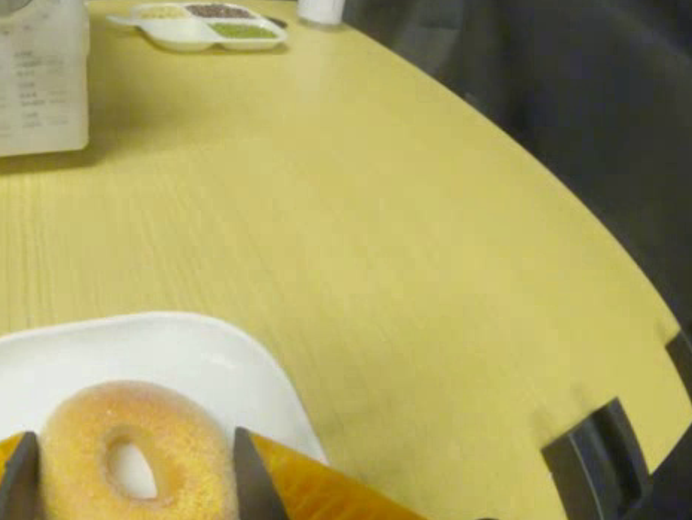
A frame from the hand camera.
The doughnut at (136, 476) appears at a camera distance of 5 in.
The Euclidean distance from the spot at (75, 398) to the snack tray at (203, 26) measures 18 in.
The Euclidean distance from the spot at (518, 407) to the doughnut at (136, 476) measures 7 in.
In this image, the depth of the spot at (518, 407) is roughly 9 in.
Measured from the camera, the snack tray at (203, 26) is 17 in away.
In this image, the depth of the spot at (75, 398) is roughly 5 in.
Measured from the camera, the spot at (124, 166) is 10 in away.
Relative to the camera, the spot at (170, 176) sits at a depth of 10 in.
